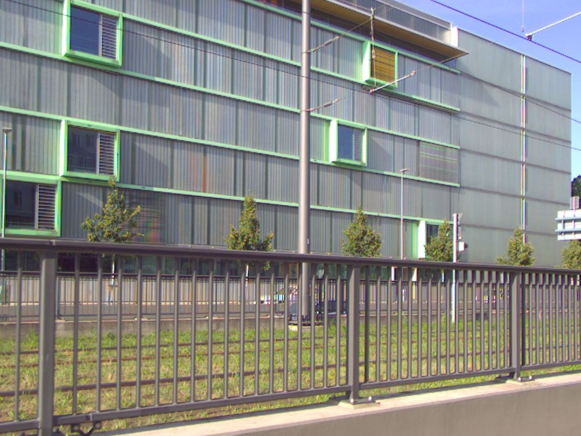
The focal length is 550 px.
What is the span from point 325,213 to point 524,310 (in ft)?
136

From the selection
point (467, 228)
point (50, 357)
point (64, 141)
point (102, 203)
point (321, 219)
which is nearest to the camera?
point (50, 357)

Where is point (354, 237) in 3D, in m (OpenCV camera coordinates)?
(4.44, 1.39, 41.29)

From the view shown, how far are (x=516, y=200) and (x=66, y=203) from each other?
50.3 m

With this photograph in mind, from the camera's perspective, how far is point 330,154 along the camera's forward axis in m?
47.0

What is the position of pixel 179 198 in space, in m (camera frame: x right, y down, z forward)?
(-7.81, -1.33, 38.16)

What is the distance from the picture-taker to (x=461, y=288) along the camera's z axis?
488cm

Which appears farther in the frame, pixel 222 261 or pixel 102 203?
pixel 102 203

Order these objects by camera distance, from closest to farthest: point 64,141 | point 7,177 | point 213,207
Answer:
point 7,177
point 64,141
point 213,207

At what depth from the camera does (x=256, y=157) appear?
4277 centimetres

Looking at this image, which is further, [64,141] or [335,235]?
[335,235]

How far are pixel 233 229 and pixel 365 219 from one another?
1839cm

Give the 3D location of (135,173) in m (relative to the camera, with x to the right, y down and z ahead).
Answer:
(-10.36, -2.91, 36.14)

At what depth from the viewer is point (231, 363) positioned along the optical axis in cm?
797

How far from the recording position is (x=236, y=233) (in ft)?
112

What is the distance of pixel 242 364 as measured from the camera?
26.8ft

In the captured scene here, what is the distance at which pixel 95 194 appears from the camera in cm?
3410

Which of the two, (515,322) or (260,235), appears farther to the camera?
(260,235)

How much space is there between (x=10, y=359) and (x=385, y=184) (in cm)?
4635

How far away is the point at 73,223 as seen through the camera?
1298 inches

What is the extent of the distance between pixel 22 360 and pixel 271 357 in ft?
12.6

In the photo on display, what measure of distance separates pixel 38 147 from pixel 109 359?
28063 mm

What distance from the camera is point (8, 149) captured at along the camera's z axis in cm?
3088
